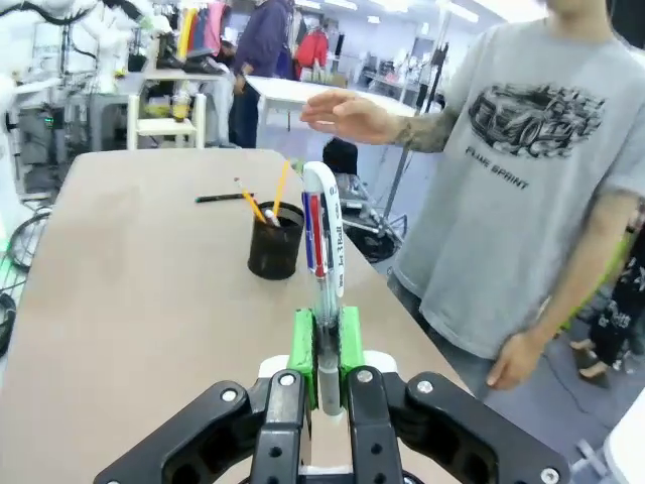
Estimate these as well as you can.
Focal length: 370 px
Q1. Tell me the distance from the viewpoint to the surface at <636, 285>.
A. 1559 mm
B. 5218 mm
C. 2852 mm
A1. A

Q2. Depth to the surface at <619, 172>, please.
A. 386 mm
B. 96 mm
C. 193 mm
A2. A

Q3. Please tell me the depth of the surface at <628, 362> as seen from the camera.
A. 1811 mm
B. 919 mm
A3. A

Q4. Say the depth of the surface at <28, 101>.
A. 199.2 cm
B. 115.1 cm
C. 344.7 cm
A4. A

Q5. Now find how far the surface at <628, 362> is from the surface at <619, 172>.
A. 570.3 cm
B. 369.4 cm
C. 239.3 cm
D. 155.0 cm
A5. C

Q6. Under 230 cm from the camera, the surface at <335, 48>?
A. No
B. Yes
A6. A

